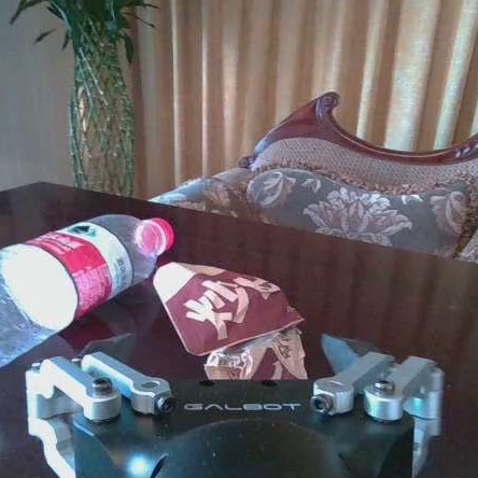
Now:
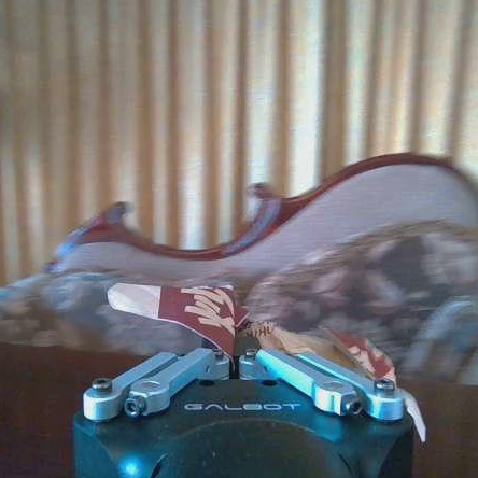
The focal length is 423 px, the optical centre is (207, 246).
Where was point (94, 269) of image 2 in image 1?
[297, 166]
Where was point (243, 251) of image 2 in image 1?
out of view
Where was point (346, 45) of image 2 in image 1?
out of view
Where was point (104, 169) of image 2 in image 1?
[305, 56]
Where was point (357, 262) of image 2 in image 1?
out of view
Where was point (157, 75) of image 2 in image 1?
out of view
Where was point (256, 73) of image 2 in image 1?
out of view
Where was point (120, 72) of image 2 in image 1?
out of view
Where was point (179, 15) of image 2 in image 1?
out of view
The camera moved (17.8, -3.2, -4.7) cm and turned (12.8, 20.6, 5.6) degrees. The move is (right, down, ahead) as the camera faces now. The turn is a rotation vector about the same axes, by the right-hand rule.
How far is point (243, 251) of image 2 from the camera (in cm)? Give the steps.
Match in image 1: out of view, so can't triangulate
Depth by eye ≈ 161.6 cm
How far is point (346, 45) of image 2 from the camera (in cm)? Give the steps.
Match in image 1: out of view, so can't triangulate
Depth by eye ≈ 193.9 cm
